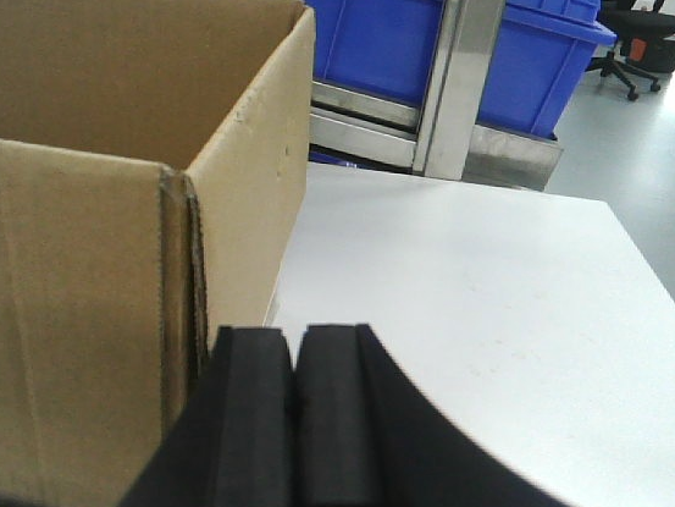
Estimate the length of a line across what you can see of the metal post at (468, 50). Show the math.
Real span ~ 6.6 cm
Endpoints: (437, 43), (490, 56)
Span in pixels = sqrt((490 - 437)**2 + (56 - 43)**2) = 55 px
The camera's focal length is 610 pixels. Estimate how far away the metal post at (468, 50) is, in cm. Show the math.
Distance from the camera = focal length * real span / span in pixels = 610 * 6.6 / 55 = 73.2 cm
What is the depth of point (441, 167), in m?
0.811
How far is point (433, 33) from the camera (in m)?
0.791
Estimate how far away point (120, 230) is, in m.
0.181
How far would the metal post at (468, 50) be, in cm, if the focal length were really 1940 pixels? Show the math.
Distance from the camera = focal length * real span / span in pixels = 1940 * 6.6 / 55 = 232.8 cm
